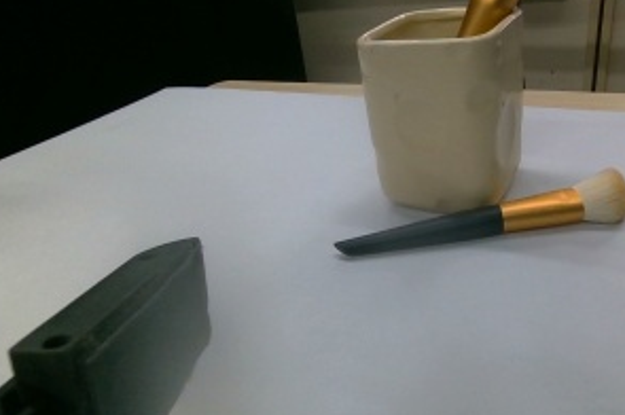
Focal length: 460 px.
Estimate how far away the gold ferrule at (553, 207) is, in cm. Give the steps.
Real size ≈ 4.4 cm
Endpoints: (504, 215), (581, 204)
Size in the image = √((581 - 504)² + (215 - 204)²) = 78 px
Depth = focal length × real size / size in the image = 460 × 4.4 / 78 = 25.9 cm
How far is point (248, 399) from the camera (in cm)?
20.0
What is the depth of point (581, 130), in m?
0.371
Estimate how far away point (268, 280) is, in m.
0.267
